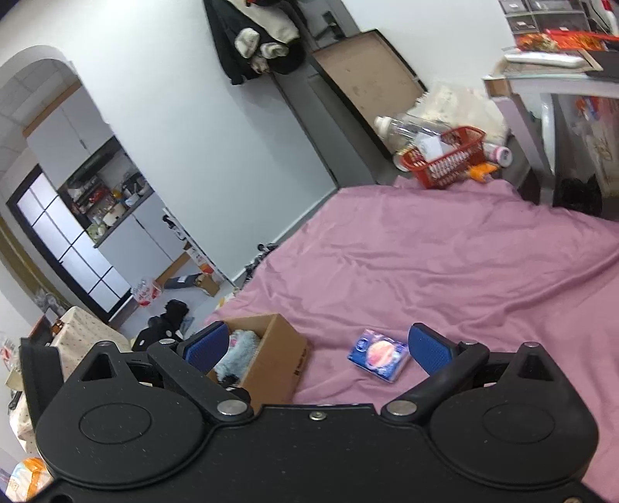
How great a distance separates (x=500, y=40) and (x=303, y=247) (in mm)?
851

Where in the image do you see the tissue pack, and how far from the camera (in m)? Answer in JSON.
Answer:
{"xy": [379, 359], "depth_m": 0.341}

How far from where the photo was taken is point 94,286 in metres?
2.525

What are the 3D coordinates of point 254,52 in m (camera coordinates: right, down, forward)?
(-0.290, -0.926, 1.062)

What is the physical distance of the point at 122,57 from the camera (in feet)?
3.280

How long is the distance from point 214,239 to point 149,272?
137.7 cm

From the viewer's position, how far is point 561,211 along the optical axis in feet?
1.137

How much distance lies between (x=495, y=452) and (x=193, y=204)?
1.666 meters

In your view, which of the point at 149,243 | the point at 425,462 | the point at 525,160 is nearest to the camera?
the point at 425,462

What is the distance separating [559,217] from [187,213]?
5.318 feet

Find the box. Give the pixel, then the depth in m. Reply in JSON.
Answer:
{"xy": [271, 359], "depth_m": 0.383}

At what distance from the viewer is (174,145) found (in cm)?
135.4

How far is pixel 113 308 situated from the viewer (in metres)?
2.709

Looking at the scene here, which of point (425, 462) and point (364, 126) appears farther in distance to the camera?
point (364, 126)

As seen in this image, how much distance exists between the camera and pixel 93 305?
2501 mm

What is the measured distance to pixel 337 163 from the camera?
1.743m

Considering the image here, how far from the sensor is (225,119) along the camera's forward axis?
1445 millimetres

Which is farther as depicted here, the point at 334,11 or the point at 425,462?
the point at 334,11

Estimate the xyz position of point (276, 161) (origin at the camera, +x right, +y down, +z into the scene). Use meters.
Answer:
(-0.246, -0.564, 1.671)
